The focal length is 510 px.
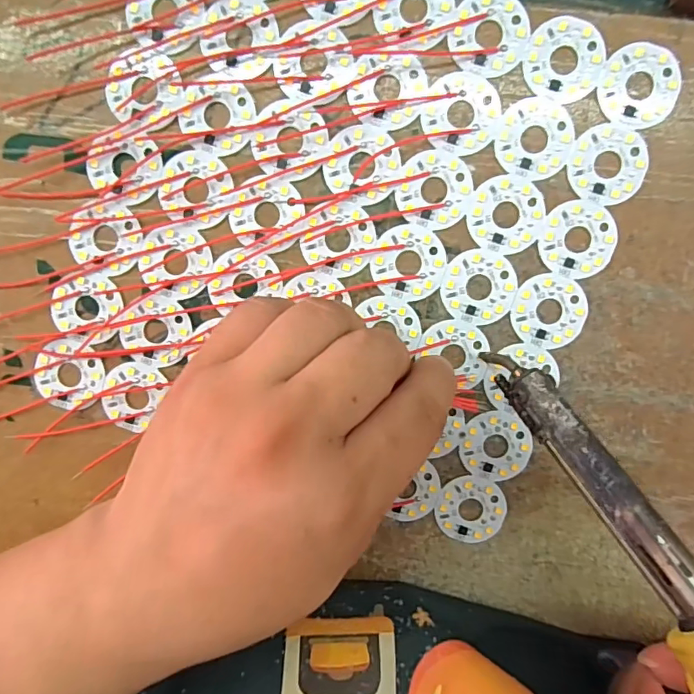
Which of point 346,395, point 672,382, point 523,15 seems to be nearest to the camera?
point 346,395

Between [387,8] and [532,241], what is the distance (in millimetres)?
107

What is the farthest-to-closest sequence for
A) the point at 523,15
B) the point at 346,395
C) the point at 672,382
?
the point at 672,382 → the point at 523,15 → the point at 346,395

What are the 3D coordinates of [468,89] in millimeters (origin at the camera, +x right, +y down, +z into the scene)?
(48, -101, 198)

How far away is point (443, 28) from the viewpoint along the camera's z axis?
0.638 feet

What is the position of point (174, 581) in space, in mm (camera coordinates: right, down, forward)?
(-48, 65, 144)

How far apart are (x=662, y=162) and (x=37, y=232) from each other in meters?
0.257

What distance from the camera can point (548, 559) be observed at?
8.96 inches

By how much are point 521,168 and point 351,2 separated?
0.302ft

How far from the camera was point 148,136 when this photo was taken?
20.6 centimetres

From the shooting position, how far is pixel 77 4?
201mm

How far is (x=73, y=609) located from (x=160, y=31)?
8.21 inches

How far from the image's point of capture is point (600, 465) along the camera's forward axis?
16.3 cm

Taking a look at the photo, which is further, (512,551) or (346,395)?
(512,551)

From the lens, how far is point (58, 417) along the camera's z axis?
22.5 cm

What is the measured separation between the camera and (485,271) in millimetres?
209

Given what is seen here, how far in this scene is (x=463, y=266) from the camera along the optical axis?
20.9 centimetres

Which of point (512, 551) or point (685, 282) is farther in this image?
point (512, 551)

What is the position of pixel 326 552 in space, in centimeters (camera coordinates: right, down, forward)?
(-0.5, 5.4, 13.6)

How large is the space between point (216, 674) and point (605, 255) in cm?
22.6

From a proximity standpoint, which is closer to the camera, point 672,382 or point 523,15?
point 523,15

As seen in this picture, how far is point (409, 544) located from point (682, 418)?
0.423 ft

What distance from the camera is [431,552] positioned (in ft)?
0.754
